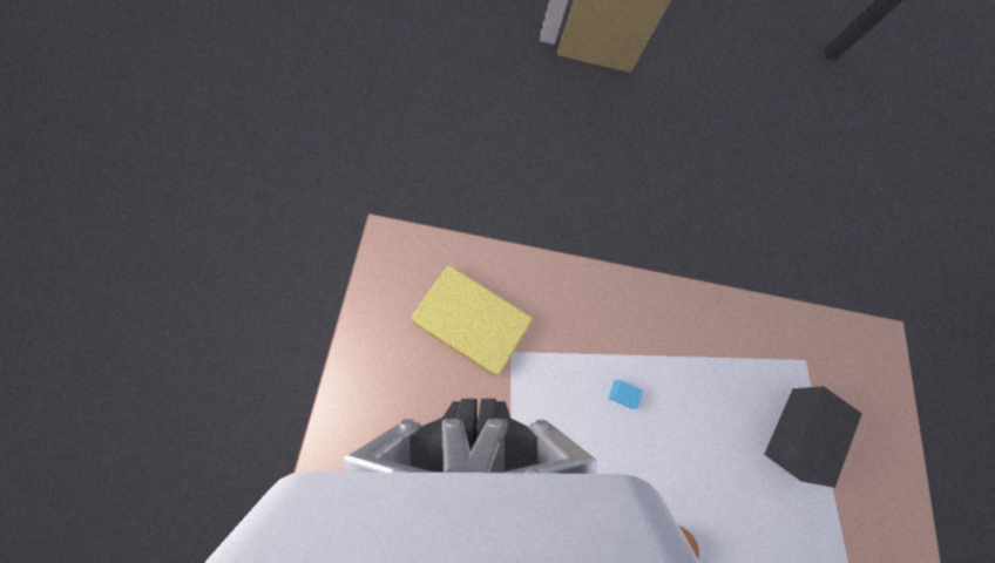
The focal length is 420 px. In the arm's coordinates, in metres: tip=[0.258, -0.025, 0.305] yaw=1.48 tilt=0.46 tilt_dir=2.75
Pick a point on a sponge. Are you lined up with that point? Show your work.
Sponge: at (472, 320)
Going straight down, the gripper lands at: (454, 419)
Gap right in the picture ≈ 0.015 m
Gap up in the picture ≈ 0.101 m
Picture right, in the arm's axes = (cos(yaw), sin(yaw)) = (cos(1.48), sin(1.48)) = (0.091, 0.996)
Picture up, in the arm's axes = (-sin(yaw), cos(yaw)) = (-0.996, 0.091)
Move = gap right × picture right + gap up × picture up = 0.015 × (0.091, 0.996) + 0.101 × (-0.996, 0.091) = (-0.099, 0.024) m
Goal = tip + move = (0.258, -0.025) + (-0.099, 0.024) = (0.159, -0.001) m
Length of the move = √((-0.099)² + 0.024²) = 0.102 m
Lined up (within 0.02 m)? 0.102 ≥ 0.02, so no
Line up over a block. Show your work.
Block: at (625, 394)
Going straight down, the gripper lands at: (454, 419)
Gap right in the picture ≈ 0.184 m
Gap up in the picture ≈ 0.027 m
Picture right, in the arm's axes = (cos(yaw), sin(yaw)) = (cos(1.48), sin(1.48)) = (0.091, 0.996)
Picture up, in the arm's axes = (-sin(yaw), cos(yaw)) = (-0.996, 0.091)
Move = gap right × picture right + gap up × picture up = 0.184 × (0.091, 0.996) + 0.027 × (-0.996, 0.091) = (-0.010, 0.186) m
Goal = tip + move = (0.258, -0.025) + (-0.010, 0.186) = (0.248, 0.161) m
Length of the move = √((-0.010)² + 0.186²) = 0.186 m
Lined up to begin with (within 0.02 m)? 0.186 ≥ 0.02, so no
